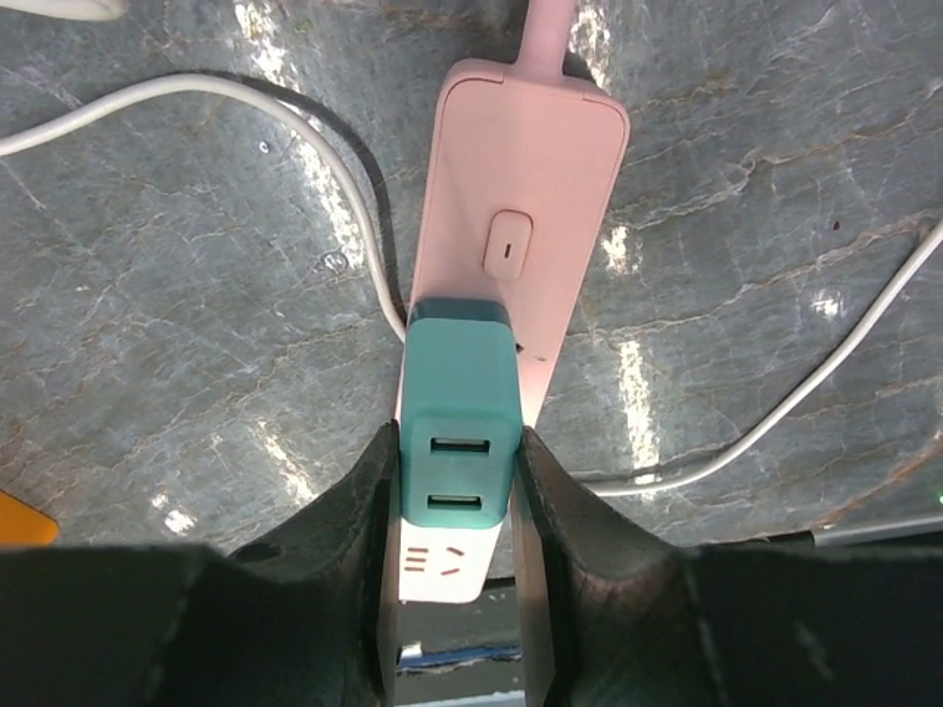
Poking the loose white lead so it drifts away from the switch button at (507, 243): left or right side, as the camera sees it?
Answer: right
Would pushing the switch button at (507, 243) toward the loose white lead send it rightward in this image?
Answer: no
